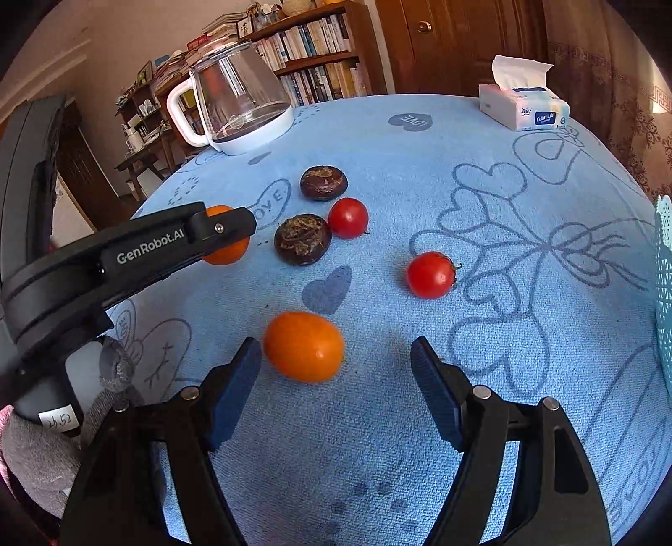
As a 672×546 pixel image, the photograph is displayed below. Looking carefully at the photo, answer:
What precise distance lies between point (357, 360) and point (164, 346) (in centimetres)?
15.1

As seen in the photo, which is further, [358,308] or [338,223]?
[338,223]

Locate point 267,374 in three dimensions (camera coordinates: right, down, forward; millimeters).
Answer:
(-38, 57, 139)

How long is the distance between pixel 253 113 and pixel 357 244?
1.001ft

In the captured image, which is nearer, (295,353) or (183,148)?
(295,353)

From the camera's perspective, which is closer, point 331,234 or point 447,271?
point 447,271

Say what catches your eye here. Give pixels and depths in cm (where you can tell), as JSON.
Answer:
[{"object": "tissue box", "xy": [525, 111], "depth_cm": 21.3}, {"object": "handwritten tag", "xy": [59, 420]}]

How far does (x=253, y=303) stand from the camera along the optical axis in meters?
0.17

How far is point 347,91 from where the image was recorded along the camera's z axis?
1007 millimetres

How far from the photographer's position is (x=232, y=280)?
194 millimetres

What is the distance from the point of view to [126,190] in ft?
8.72

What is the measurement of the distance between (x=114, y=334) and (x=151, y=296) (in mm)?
63

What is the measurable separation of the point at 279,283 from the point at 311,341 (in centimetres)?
7.6

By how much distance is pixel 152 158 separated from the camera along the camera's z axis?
228.7 cm

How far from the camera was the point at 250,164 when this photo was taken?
31.6cm

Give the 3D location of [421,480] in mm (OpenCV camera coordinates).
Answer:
(40, 94, 85)

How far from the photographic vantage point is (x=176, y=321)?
0.18 meters

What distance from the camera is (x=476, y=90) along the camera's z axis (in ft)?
2.83
